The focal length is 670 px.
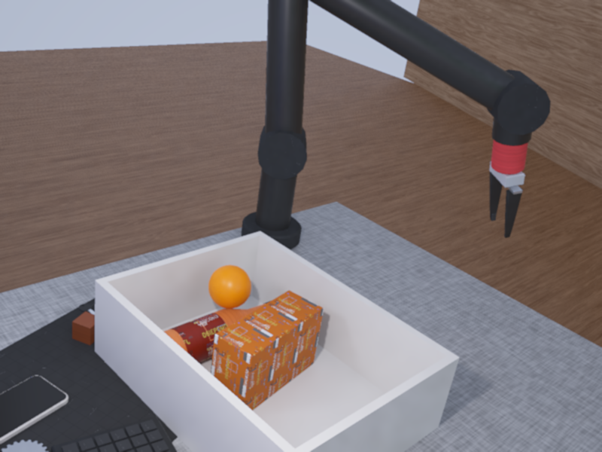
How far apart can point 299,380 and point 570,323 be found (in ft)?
6.56

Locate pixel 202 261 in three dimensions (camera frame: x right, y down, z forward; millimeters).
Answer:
(-152, 55, 1037)

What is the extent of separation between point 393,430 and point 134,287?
1.346 feet

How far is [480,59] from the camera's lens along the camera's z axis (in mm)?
1157

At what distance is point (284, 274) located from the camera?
1.08 meters

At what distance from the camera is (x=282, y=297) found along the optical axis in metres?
0.98

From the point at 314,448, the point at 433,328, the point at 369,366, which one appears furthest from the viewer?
the point at 433,328

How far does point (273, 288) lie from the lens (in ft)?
3.65

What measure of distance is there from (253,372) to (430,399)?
0.759 feet

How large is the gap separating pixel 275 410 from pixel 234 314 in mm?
160

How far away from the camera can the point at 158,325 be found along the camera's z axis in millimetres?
1027

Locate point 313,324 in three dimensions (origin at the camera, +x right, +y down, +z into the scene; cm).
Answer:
(1.8, 14.0, 96.1)

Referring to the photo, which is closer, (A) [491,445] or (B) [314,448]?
(B) [314,448]

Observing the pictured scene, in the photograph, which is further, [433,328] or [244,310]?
[433,328]

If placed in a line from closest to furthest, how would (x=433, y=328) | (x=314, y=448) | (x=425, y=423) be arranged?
(x=314, y=448), (x=425, y=423), (x=433, y=328)

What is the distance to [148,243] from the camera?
9.027 ft

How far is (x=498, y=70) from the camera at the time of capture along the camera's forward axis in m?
1.16

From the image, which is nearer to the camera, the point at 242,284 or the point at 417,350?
the point at 417,350

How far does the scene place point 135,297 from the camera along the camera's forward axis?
97.0 cm

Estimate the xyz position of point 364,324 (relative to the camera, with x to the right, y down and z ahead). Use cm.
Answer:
(9.2, 14.2, 97.7)

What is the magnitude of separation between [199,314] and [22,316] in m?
0.27

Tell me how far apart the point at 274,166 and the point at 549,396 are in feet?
1.99

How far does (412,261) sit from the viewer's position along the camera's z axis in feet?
4.46
